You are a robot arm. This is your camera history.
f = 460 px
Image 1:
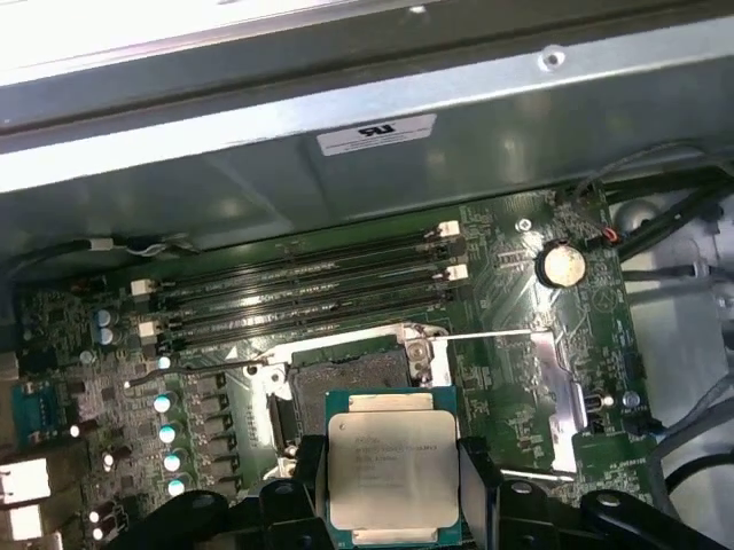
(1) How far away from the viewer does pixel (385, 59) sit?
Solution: 8.1 cm
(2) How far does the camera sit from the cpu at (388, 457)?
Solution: 15.1 cm
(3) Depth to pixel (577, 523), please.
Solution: 10.6 cm
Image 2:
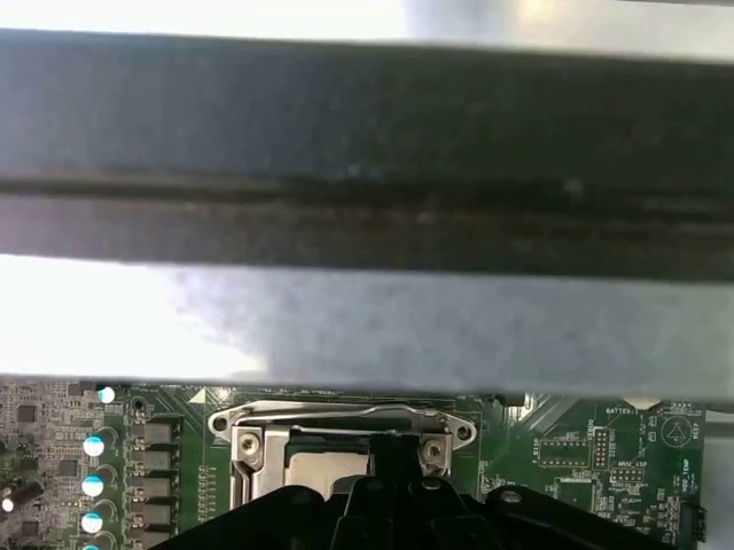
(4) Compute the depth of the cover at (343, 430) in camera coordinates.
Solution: 17.3 cm
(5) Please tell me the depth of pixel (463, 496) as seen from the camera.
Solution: 11.3 cm
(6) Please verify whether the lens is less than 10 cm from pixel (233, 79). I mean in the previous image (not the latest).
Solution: yep
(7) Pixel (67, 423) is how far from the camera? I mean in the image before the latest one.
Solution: 22.7 cm
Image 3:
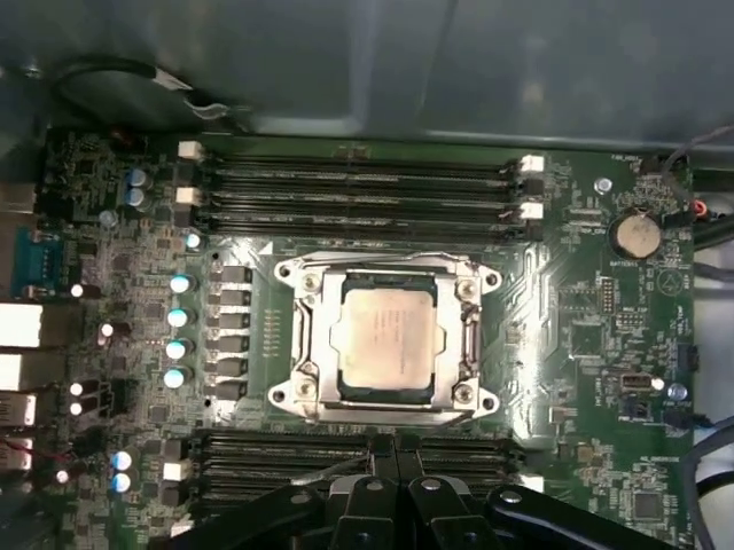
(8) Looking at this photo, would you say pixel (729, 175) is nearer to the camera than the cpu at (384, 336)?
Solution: nope
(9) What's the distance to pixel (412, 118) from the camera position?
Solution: 19.2 cm
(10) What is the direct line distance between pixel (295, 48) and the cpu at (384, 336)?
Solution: 11.6 cm
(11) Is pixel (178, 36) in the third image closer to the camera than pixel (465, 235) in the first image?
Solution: yep
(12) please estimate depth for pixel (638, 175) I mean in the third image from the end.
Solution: 23.8 cm
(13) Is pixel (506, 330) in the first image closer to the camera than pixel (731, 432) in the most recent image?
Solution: nope
